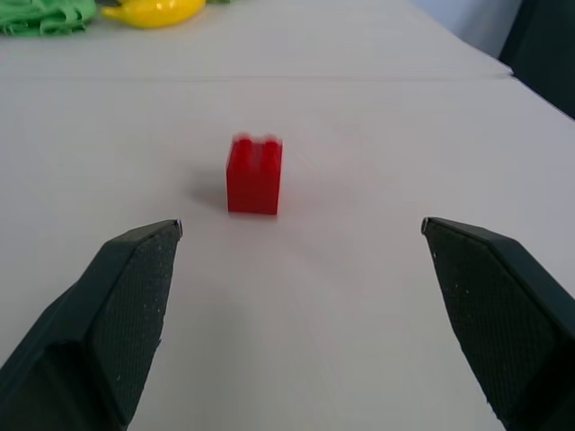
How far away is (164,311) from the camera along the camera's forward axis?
8.8cm

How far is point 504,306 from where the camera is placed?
67 mm

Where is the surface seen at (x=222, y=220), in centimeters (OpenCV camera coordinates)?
(-3.7, 0.3, 21.8)

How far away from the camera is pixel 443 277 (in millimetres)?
91

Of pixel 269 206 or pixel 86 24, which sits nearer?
pixel 269 206

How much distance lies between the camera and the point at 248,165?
195 millimetres

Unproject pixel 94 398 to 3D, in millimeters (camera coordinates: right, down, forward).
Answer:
(-32, 32, 60)

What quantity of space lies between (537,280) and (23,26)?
561 millimetres

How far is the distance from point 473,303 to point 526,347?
0.050 feet

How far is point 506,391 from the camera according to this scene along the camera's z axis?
0.218 ft

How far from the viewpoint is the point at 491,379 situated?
0.07 meters

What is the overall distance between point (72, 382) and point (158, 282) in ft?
0.10

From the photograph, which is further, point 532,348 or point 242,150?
point 242,150

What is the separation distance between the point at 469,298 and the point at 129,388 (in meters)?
0.07

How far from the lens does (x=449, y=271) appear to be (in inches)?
3.44

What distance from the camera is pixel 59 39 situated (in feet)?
1.48

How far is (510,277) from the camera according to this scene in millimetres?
66

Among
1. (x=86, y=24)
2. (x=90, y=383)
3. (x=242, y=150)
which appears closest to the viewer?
(x=90, y=383)

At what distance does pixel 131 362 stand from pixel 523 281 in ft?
0.25

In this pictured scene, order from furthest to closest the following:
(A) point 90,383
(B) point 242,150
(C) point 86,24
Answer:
(C) point 86,24 > (B) point 242,150 > (A) point 90,383

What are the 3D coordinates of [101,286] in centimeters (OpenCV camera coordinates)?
(-3.2, 1.3, 6.2)

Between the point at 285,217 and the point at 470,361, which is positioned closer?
the point at 470,361
